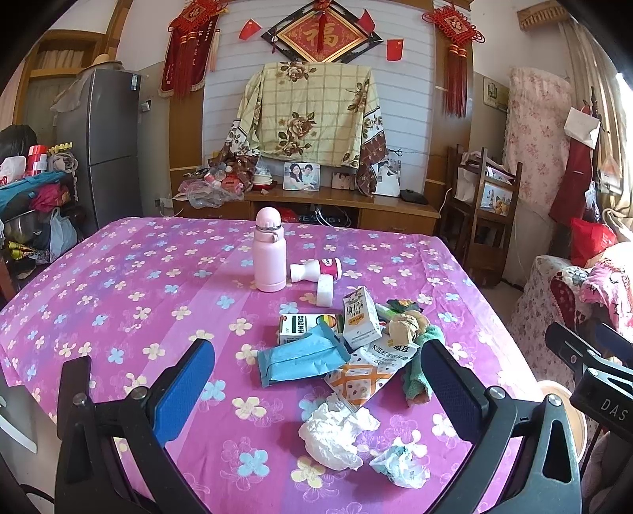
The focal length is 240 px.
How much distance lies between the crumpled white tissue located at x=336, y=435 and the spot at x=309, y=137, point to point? About 165.5 cm
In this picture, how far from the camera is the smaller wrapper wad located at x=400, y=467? About 18.4 cm
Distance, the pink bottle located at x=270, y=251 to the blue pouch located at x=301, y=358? About 21.9 cm
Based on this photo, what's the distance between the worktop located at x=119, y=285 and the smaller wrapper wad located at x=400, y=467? About 66.7 cm
